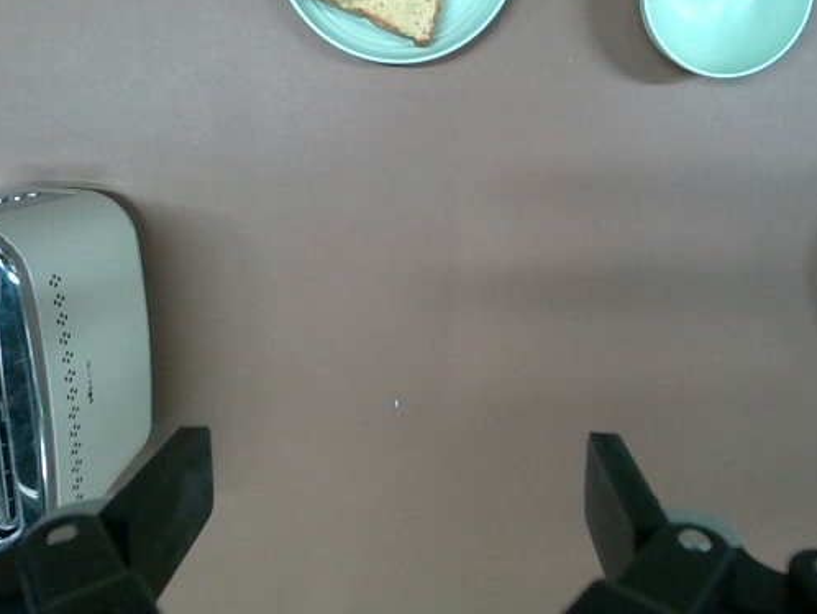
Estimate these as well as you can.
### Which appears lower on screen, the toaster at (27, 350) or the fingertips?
In the camera image, the fingertips appear lower than the toaster at (27, 350).

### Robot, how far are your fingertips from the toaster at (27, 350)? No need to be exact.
Straight-line range from the fingertips to the toaster at (27, 350): 34 cm.

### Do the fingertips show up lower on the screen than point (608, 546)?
No.

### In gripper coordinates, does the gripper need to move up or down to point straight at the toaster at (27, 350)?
For pointing at the toaster at (27, 350), the required vertical shift in the gripper's frame is down.

